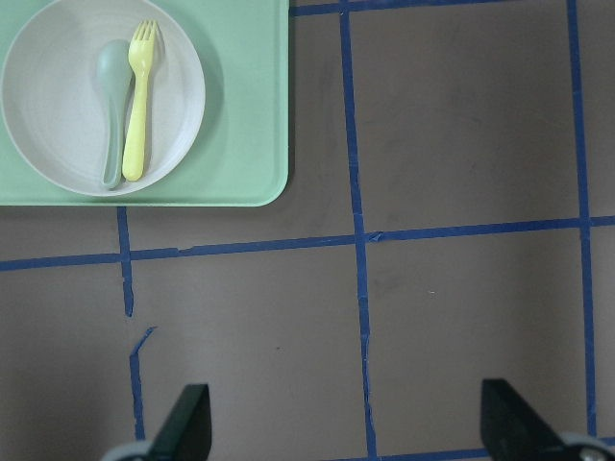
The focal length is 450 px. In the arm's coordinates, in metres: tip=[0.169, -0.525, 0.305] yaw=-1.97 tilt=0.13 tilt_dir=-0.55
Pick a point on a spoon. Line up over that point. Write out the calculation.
Spoon: at (113, 72)
Going straight down, the gripper lands at: (318, 294)
Error right in the picture ≈ -0.202 m
Error up in the picture ≈ 0.231 m
Picture right, in the arm's axes = (cos(yaw), sin(yaw)) = (cos(-1.97), sin(-1.97)) = (-0.389, -0.921)
Picture up, in the arm's axes = (-sin(yaw), cos(yaw)) = (0.921, -0.389)
Move = error right * picture right + error up * picture up = -0.202 * (-0.389, -0.921) + 0.231 * (0.921, -0.389) = (0.291, 0.096) m
New position = tip + move = (0.169, -0.525) + (0.291, 0.096) = (0.460, -0.429) m
Distance to move = sqrt(0.291^2 + 0.096^2) = 0.306 m
Lined up to begin with (within 0.02 m)? 0.306 >= 0.02, so no
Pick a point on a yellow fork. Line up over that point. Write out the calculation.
Yellow fork: at (144, 38)
Going straight down, the gripper lands at: (318, 294)
Error right in the picture ≈ -0.166 m
Error up in the picture ≈ 0.260 m
Picture right, in the arm's axes = (cos(yaw), sin(yaw)) = (cos(-1.97), sin(-1.97)) = (-0.389, -0.921)
Picture up, in the arm's axes = (-sin(yaw), cos(yaw)) = (0.921, -0.389)
Move = error right * picture right + error up * picture up = -0.166 * (-0.389, -0.921) + 0.260 * (0.921, -0.389) = (0.304, 0.052) m
New position = tip + move = (0.169, -0.525) + (0.304, 0.052) = (0.473, -0.473) m
Distance to move = sqrt(0.304^2 + 0.052^2) = 0.308 m
Lined up to begin with (within 0.02 m)? 0.308 >= 0.02, so no
